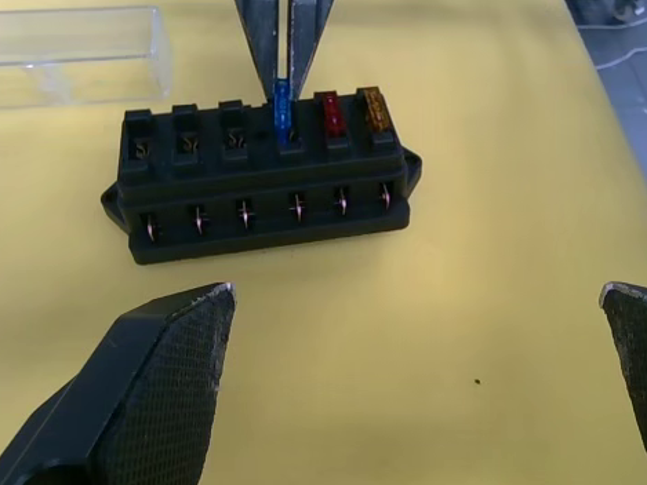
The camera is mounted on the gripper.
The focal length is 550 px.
Q: As seen in the photo, which lies farther from the camera: the surface at 504,152 or the surface at 335,164? Reply in plain English.
A: The surface at 504,152 is farther.
Q: Depth order question: does the surface at 420,205 come after the surface at 569,22 going away from the camera? Reply YES or NO.
A: NO
Q: What depth would a depth sensor at the camera report for the surface at 192,328, in inches? Roughly is fine. Reply in plain English.
A: Roughly 3 in.
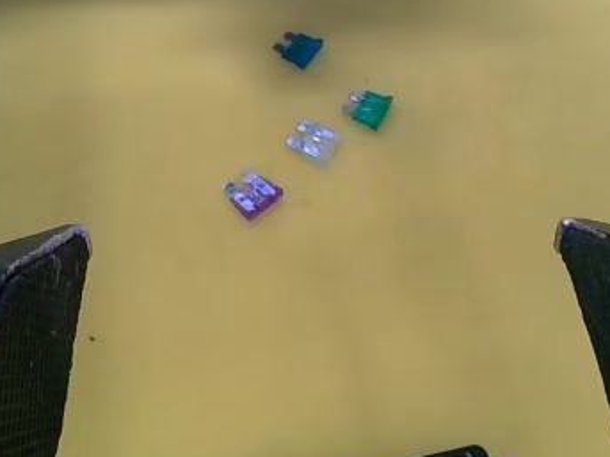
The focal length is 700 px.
Q: As seen in the photo, which lies farther from the camera: the surface at 8,395 or the surface at 232,155? Reply in plain English.
A: The surface at 232,155 is farther.
Q: Depth order question: does the surface at 351,315 come after the surface at 175,41 going away from the camera? Reply YES or NO.
A: NO
Q: What depth would a depth sensor at the camera report for the surface at 288,157, in inches? Roughly is fine. Reply in plain English.
A: Roughly 11 in.
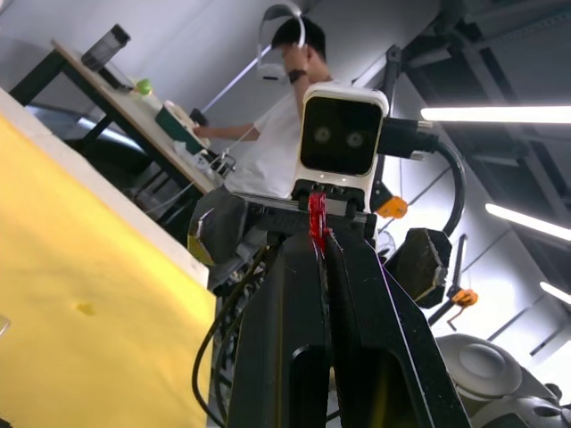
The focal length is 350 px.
Q: As seen in the photo, which lies farther from the camera: the surface at 128,252 or the surface at 423,297? Reply in plain English.
A: The surface at 128,252 is farther.
Q: Depth order question: does the surface at 136,242 come after the surface at 80,71 going away from the camera? Reply YES or NO.
A: NO
Q: What depth would a depth sensor at the camera report for the surface at 106,61, in inches? Roughly is fine. Reply in plain English.
A: Roughly 51 in.
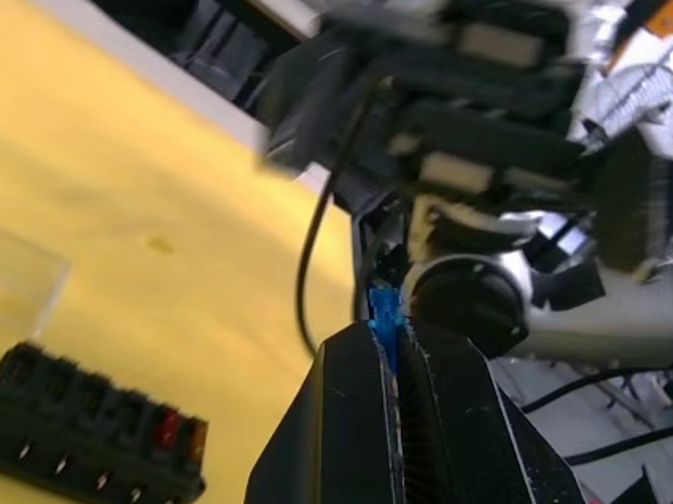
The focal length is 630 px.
Q: As seen in the photo, which lies farther from the camera: the surface at 88,393 or the surface at 403,166? Reply in plain English.
A: The surface at 88,393 is farther.
Q: Depth order question: does the surface at 374,393 come after the surface at 107,465 going away from the camera? Reply YES or NO.
A: NO
Q: What depth would a depth sensor at the camera report for the surface at 124,433, in inches? Roughly is fine. Reply in plain English.
A: Roughly 9 in.
